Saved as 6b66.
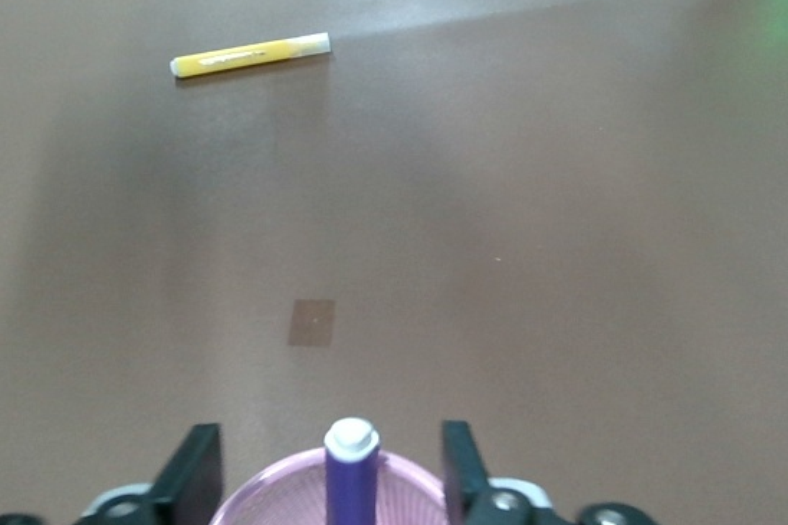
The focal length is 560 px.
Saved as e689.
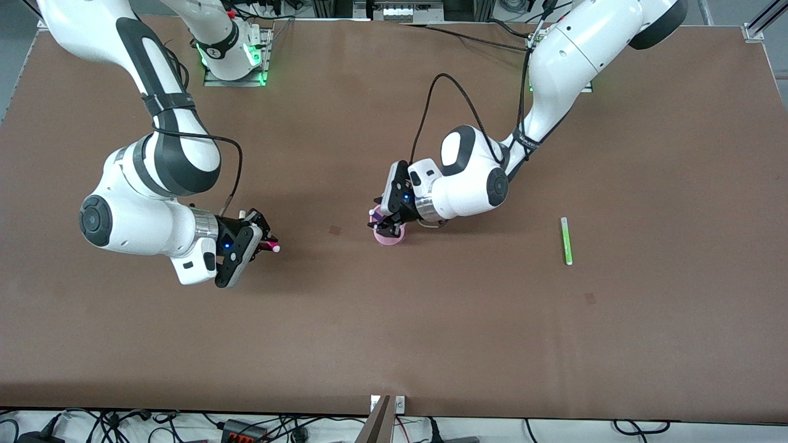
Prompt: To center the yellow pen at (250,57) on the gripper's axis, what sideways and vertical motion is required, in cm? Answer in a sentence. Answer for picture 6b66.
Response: You point straight at the yellow pen at (250,57) after moving 8.8cm left and 18.6cm up.

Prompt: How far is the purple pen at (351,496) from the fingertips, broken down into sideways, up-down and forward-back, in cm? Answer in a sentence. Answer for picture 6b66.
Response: The three-part move needed to put the fingertips on the purple pen at (351,496) is 0.6cm right, 0.8cm down and 1.2cm back.

